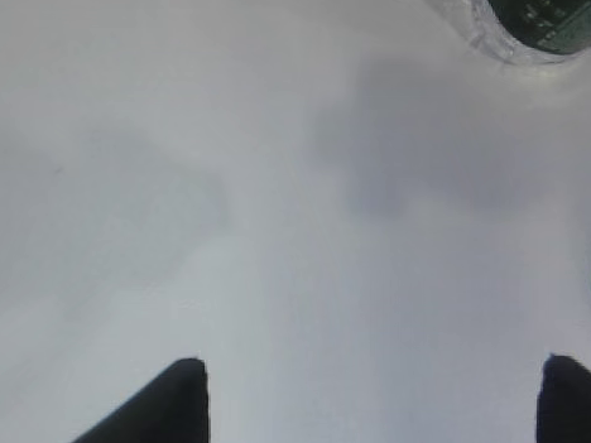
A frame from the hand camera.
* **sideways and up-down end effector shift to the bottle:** 6.1 centimeters to the right, then 7.3 centimeters up.
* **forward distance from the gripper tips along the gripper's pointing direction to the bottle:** 12.4 centimeters.
